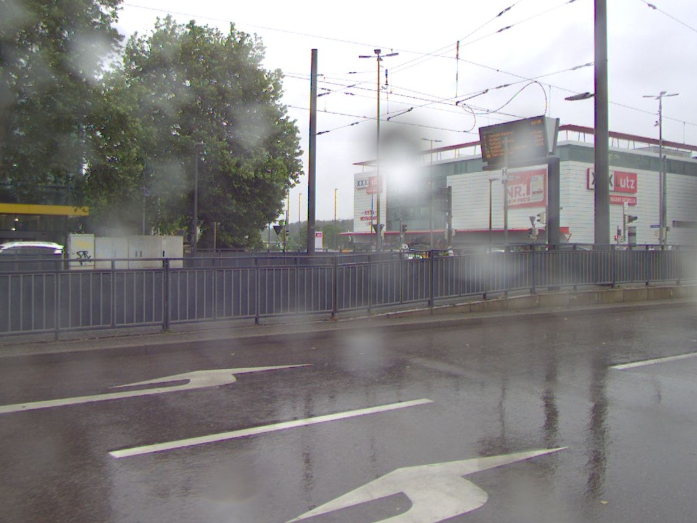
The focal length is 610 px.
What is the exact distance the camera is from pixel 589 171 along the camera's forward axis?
15.3m

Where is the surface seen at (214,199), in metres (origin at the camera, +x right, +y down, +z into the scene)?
(-9.36, -4.15, 41.94)

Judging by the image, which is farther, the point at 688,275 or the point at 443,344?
the point at 688,275

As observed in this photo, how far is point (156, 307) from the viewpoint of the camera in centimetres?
791

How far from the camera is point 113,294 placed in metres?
7.52

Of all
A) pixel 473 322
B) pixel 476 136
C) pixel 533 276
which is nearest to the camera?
pixel 473 322

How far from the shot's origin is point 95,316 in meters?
7.41

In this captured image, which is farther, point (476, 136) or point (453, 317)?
point (476, 136)

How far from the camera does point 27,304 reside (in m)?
6.90

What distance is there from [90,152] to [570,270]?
97.7 ft

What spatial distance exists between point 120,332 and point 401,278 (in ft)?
16.4

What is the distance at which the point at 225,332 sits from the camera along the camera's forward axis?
8.13 m

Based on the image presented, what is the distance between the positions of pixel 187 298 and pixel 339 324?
2.30m

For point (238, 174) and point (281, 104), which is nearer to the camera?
point (238, 174)

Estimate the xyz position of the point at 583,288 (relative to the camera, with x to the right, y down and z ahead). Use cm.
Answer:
(490, 53, 1384)

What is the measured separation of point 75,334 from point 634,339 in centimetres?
1302

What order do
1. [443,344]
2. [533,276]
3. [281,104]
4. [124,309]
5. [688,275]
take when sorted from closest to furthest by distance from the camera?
[124,309] < [443,344] < [533,276] < [688,275] < [281,104]

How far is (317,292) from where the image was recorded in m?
9.56

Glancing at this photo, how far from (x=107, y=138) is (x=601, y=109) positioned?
30.9m

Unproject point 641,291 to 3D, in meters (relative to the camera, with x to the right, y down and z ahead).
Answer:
(6.73, 0.65, 15.44)

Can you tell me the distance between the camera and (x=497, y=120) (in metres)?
14.1

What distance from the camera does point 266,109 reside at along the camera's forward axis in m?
42.0

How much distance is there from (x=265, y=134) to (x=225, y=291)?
33956mm
